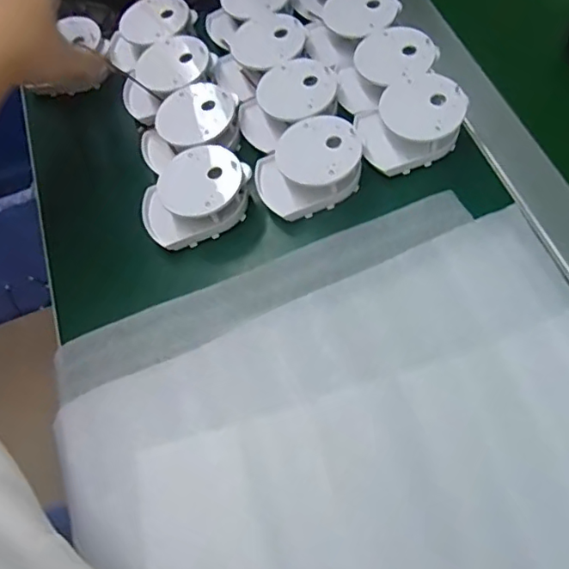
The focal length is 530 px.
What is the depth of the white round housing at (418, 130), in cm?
41.1
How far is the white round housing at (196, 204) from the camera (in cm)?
40.4
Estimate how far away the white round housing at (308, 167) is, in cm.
40.5
